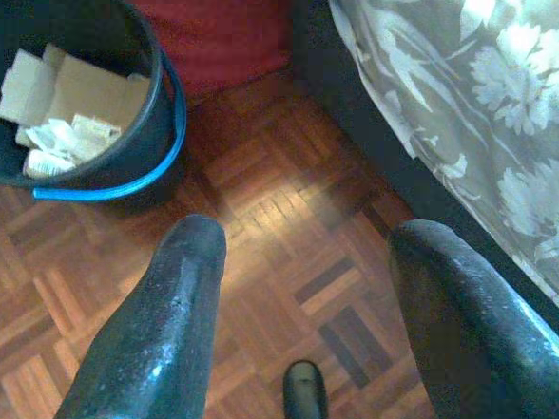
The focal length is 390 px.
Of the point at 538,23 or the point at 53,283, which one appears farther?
the point at 53,283

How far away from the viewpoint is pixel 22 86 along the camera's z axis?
57.7cm

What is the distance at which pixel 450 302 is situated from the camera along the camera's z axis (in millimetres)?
69

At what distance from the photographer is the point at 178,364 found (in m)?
0.058

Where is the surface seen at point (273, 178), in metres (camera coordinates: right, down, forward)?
(-0.010, -0.060, 0.751)

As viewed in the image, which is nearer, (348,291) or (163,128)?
(163,128)

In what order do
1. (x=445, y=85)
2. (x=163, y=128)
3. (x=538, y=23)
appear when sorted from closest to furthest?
(x=538, y=23) → (x=445, y=85) → (x=163, y=128)

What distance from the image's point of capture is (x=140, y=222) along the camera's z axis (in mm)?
731

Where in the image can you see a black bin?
(78, 93)

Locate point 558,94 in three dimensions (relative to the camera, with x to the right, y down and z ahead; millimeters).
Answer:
(249, -103, 340)

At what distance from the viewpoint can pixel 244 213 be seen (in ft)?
2.412

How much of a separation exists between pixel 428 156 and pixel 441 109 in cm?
8.0

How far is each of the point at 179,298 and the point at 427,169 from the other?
0.547 meters

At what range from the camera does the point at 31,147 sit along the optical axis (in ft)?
1.964

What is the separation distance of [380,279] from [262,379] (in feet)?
0.893

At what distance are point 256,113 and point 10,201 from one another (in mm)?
511

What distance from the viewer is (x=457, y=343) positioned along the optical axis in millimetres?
66

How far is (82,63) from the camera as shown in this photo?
61.8cm
